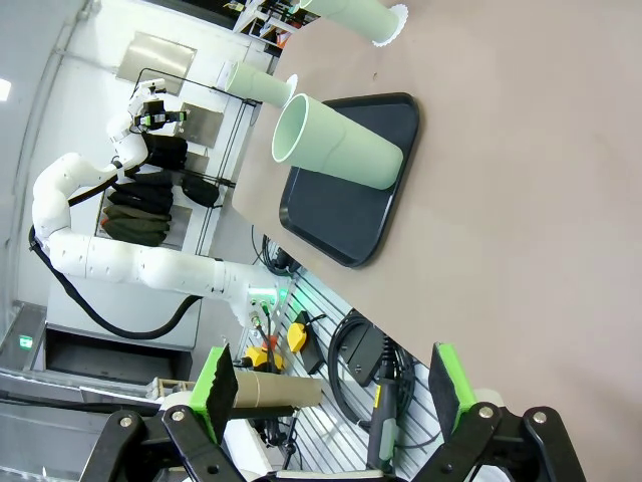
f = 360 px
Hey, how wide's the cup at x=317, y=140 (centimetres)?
7.1 cm
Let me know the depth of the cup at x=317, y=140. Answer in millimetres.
393 mm from the camera.
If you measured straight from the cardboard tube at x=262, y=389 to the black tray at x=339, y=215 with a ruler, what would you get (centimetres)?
38.2 cm
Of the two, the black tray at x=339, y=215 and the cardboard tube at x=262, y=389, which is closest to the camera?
I'd say the black tray.
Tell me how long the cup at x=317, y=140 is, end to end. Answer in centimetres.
It's 16.9 cm long.
